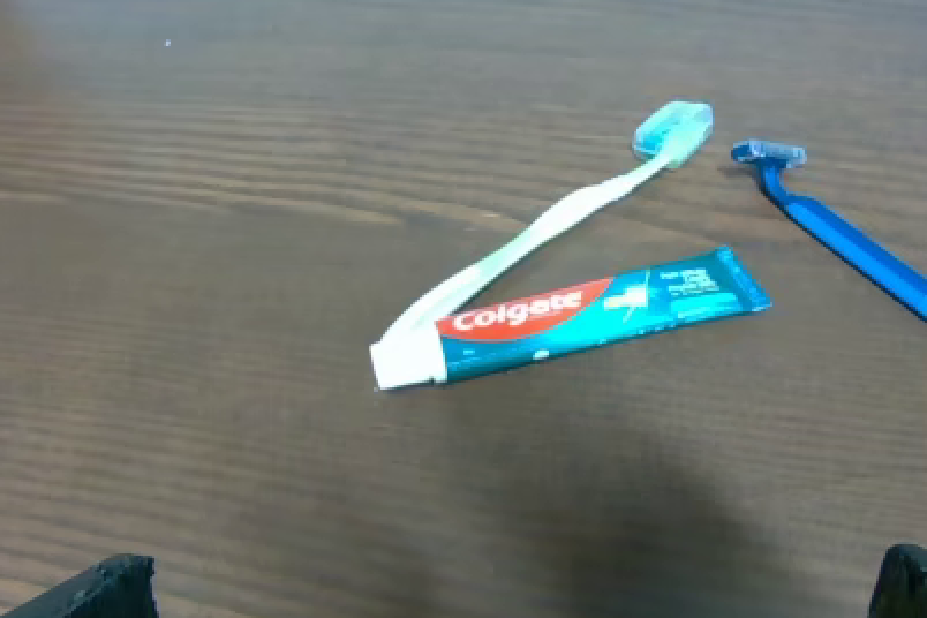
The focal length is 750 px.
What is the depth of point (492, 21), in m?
0.433
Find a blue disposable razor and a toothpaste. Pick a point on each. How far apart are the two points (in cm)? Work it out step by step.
Blue disposable razor: at (773, 155), depth ≈ 31.7 cm
Toothpaste: at (496, 337), depth ≈ 26.1 cm
Offset across the image ≈ 14.0 cm
Depth offset = 31.7 - 26.1 = 5.6 cm
Distance = sqrt(offset across the image^2 + depth offset^2) = sqrt(14.0^2 + 5.6^2) = 15.1 cm
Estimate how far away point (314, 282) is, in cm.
30.2
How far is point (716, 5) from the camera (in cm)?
43.6
